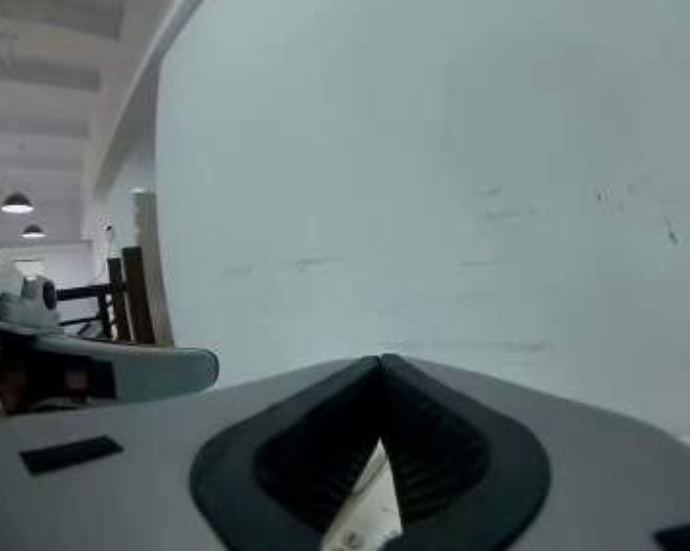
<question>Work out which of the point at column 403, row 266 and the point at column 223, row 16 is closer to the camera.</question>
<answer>The point at column 403, row 266.</answer>
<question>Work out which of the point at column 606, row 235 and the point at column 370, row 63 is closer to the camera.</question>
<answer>The point at column 606, row 235.</answer>
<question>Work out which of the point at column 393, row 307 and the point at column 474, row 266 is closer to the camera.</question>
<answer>The point at column 474, row 266.</answer>
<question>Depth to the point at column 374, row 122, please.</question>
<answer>17.1 inches.</answer>
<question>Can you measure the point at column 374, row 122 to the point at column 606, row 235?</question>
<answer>14.8 inches.</answer>
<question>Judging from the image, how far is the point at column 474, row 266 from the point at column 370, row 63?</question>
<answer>14.8 inches.</answer>
